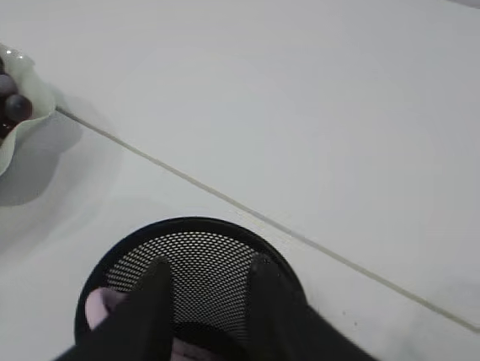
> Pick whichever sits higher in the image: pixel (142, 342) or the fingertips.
the fingertips
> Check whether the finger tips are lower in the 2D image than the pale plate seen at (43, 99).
yes
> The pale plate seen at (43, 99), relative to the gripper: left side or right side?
left
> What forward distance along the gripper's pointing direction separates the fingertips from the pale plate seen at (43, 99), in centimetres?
21.7 cm
